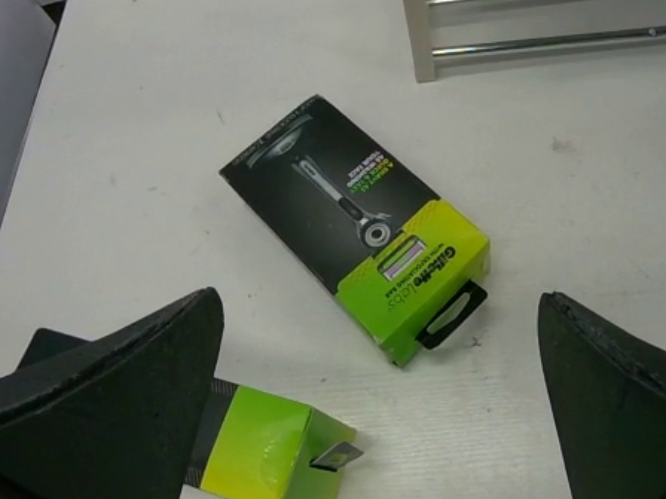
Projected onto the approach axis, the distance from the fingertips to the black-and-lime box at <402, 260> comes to 0.143 m.
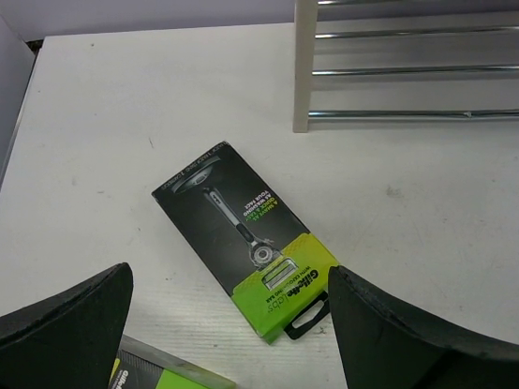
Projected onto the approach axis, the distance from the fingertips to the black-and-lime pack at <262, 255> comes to 0.117 m.
